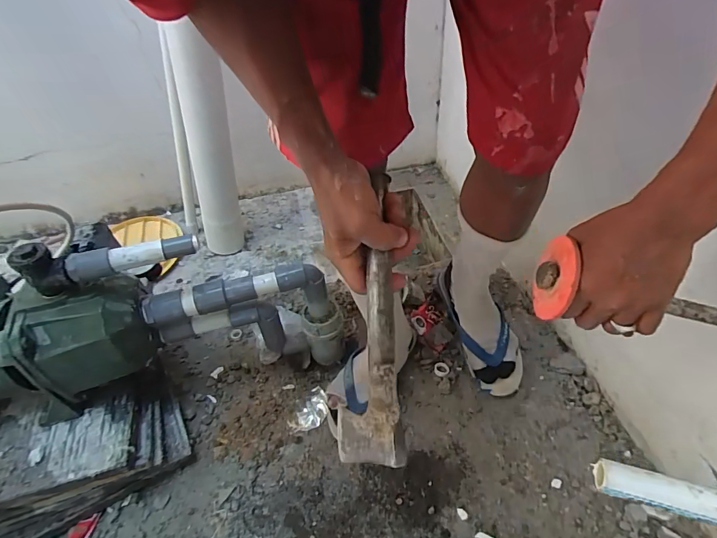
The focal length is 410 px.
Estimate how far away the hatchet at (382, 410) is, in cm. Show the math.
Endpoints: (371, 173), (389, 467)
True span ≈ 26.1 cm
Apparent span = √((389 - 371)² + (467 - 173)²) = 295 px
Distance = focal length · true span / apparent span = 410 · 26.1 / 295 = 36.3 cm
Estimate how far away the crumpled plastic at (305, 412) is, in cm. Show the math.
Endpoints: (312, 389), (311, 430)
True span ≈ 7.2 cm
Apparent span = √((312 - 311)² + (430 - 389)²) = 41 px
Distance = focal length · true span / apparent span = 410 · 7.2 / 41 = 72.0 cm
